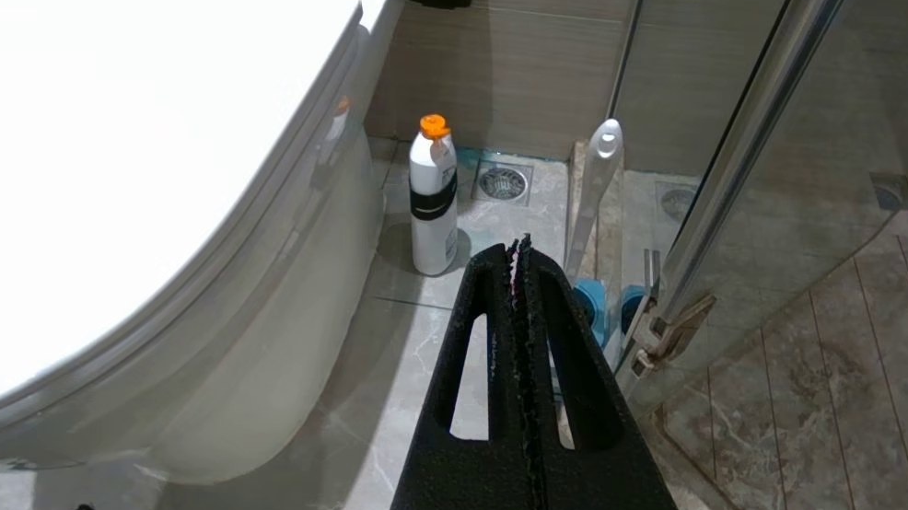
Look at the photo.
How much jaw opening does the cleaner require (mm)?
about 60 mm
